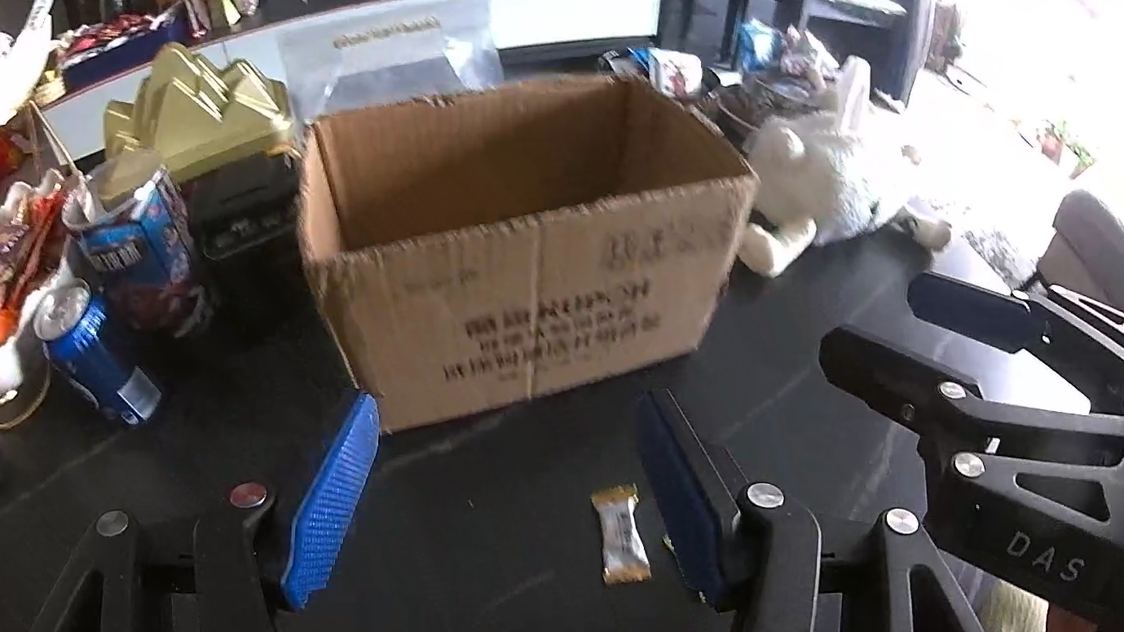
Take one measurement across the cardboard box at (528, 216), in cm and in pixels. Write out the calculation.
Actual size ≈ 20.3 cm
Edge pixels: (500, 88), (567, 387)
Size in pixels = sqrt((567 - 500)^2 + (387 - 88)^2) = 306 px
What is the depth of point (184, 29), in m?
1.056
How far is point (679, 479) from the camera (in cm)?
8.5
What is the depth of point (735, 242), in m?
0.268
